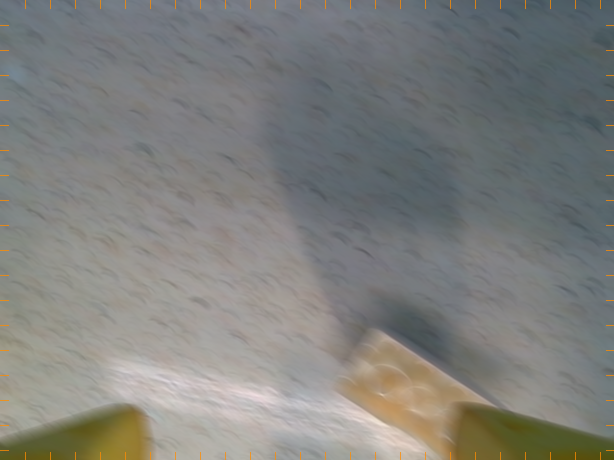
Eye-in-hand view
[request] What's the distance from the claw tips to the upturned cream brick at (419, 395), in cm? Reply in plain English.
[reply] The upturned cream brick at (419, 395) lies roughly 9.5 cm from the fingertips.
